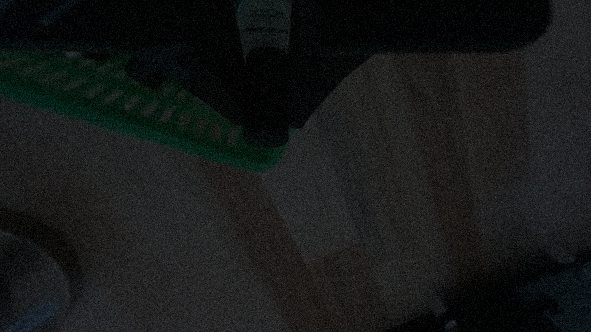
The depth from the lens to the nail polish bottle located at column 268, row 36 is 9.5 cm.
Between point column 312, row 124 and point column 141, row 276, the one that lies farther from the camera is point column 141, row 276.
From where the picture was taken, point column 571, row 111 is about 19.7 cm away.
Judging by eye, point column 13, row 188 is 16.8 cm from the camera.
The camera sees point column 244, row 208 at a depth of 19.2 cm.
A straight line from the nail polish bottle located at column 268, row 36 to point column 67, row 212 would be 16.8 cm long.
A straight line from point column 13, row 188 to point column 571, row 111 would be 34.8 cm long.
